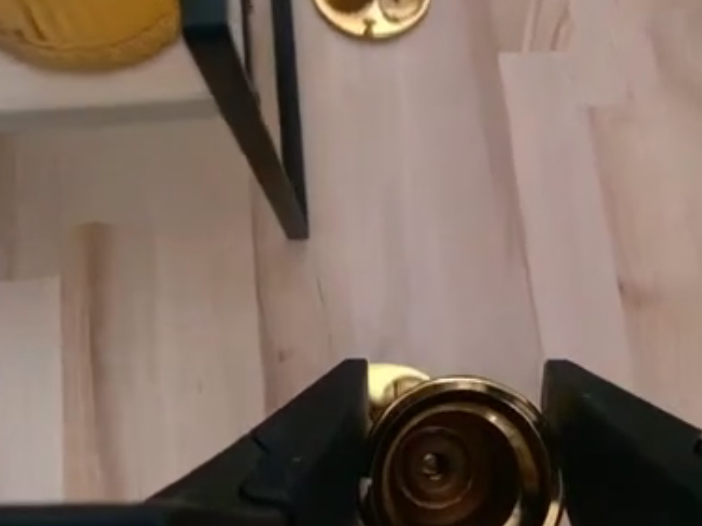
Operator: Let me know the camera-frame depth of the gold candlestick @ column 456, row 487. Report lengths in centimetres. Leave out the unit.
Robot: 10.3
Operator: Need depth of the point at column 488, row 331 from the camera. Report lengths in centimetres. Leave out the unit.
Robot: 30.5
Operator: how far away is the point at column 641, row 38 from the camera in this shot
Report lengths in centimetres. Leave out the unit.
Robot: 34.4
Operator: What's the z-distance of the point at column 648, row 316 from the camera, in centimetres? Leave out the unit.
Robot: 30.9
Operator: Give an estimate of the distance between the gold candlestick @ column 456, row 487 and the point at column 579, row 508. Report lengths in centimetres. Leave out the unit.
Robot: 2.4
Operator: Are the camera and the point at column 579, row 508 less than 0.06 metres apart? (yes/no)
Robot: No.
